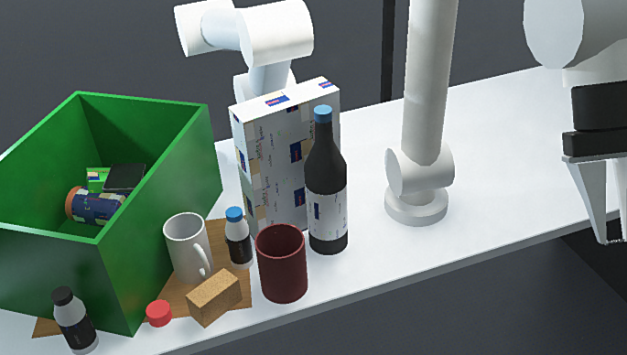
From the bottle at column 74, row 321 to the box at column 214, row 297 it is 21.9 cm.
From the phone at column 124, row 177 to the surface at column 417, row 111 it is 57.6 cm.
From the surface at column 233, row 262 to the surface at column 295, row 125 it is 28.3 cm.
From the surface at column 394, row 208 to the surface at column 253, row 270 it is 30.5 cm.
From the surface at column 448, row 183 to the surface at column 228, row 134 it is 185.4 cm.
